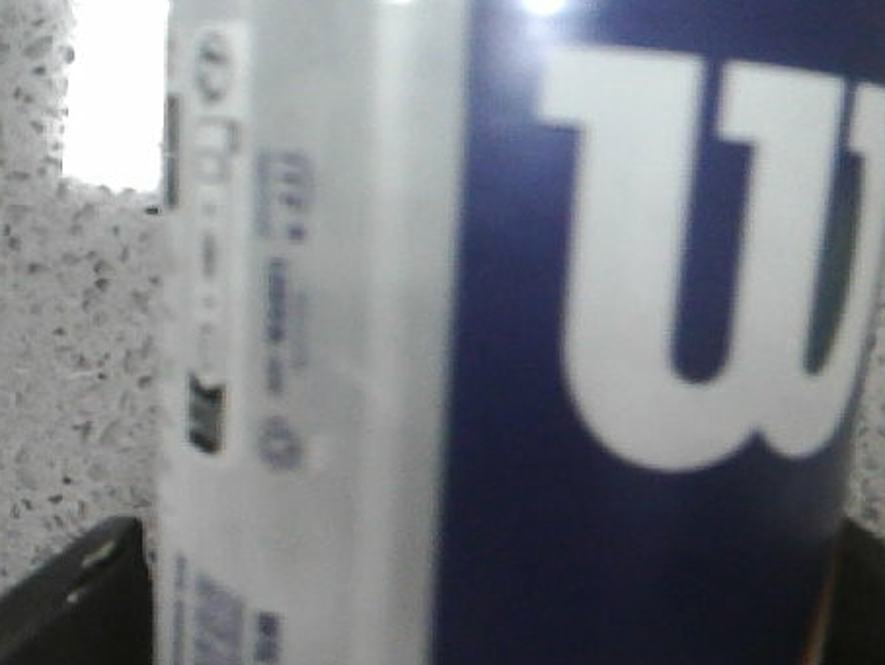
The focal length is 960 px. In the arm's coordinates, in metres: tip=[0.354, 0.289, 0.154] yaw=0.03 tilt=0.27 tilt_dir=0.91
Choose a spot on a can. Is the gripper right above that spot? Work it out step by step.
Can: at (515, 367)
Spot straight below the gripper: (493, 586)
Error right in the picture ≈ -0.006 m, after correcting for the viewing angle (in raw pixels, the point is right of the landing spot)
Error up in the picture ≈ 0.036 m
Picture right, in the arm's axes = (cos(yaw), sin(yaw)) = (cos(0.03), sin(0.03)) = (1.000, 0.030)
Picture up, in the arm's axes = (-sin(yaw), cos(yaw)) = (-0.030, 1.000)
Move = error right · picture right + error up · picture up = -0.006 · (1.000, 0.030) + 0.036 · (-0.030, 1.000) = (-0.007, 0.036) m
Target = tip + move = (0.354, 0.289) + (-0.007, 0.036) = (0.347, 0.325) m
Length of the move = √((-0.007)² + 0.036²) = 0.037 m
Lined up (within 0.02 m)? 0.037 ≥ 0.02, so no
